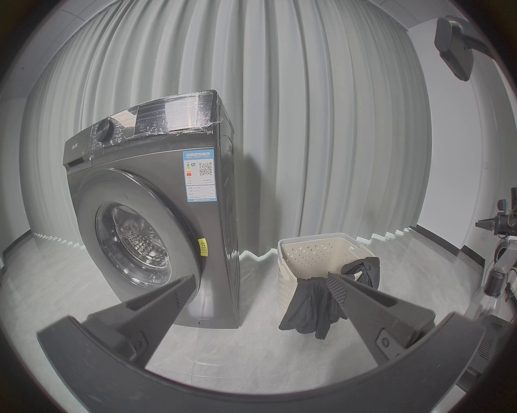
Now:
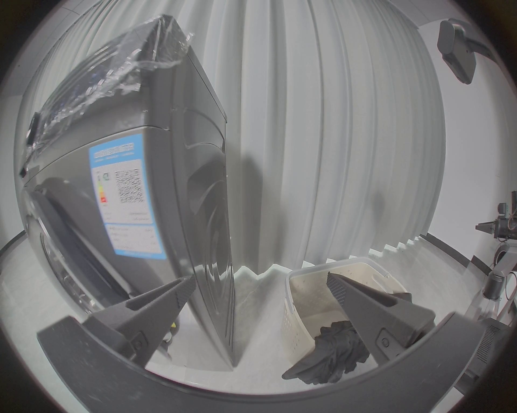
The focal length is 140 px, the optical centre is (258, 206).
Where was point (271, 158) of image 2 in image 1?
[267, 159]
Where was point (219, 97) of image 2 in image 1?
[227, 112]
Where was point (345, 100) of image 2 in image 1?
[327, 110]
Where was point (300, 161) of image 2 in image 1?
[291, 160]
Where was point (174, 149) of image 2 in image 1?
[221, 155]
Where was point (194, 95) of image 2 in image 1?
[224, 127]
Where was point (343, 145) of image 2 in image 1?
[325, 147]
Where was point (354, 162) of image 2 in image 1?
[337, 160]
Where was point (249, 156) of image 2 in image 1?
[250, 157]
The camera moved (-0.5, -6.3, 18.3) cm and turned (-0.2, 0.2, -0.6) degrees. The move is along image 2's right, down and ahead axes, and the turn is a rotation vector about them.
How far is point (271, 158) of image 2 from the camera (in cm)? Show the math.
Same point in image 1: (267, 159)
Lens distortion: small
With the camera's turn undone = (267, 159) rotated by (0.2, -0.2, 0.6) degrees = (267, 159)
Shift in x = 267 − 271 = -4 px, too small to triangulate
Depth ≈ 60.2 cm
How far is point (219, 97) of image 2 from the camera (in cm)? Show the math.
Same point in image 1: (227, 112)
Lens distortion: too large to triangulate
Depth ≈ 47.4 cm
